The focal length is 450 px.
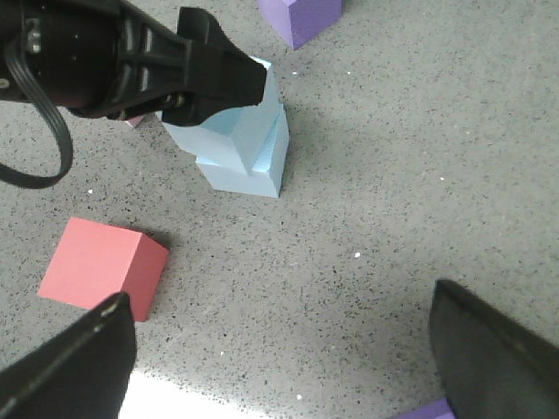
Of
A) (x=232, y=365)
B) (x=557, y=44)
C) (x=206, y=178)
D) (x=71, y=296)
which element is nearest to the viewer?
(x=71, y=296)

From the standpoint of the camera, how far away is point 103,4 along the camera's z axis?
189mm

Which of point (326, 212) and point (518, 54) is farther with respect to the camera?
point (518, 54)

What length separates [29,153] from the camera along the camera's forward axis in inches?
17.20

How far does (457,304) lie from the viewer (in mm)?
101

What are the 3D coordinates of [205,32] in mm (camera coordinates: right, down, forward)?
(-35, -83, 209)

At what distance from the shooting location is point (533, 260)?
35.7 centimetres

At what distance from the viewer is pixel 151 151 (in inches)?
16.68

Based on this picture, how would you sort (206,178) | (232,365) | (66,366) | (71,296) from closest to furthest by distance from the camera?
(66,366) < (71,296) < (232,365) < (206,178)

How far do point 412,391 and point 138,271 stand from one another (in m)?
0.222

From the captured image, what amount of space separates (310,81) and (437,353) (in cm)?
35.5

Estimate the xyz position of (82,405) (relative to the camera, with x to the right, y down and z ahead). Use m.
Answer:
(-0.038, 0.038, 0.089)

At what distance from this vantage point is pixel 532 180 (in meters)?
0.377

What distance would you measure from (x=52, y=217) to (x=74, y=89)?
0.833 feet

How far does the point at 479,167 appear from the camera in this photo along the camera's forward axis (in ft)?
1.264

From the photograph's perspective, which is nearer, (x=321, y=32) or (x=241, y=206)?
(x=241, y=206)

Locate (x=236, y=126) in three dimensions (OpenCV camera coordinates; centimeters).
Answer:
(-2.7, -5.2, 28.2)

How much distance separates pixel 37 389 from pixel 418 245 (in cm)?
33.3

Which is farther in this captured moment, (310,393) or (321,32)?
(321,32)

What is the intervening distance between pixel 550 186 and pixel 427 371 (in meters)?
0.183

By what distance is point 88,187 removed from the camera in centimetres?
41.9

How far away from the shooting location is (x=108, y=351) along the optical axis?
0.100m

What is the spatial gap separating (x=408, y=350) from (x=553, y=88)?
265mm
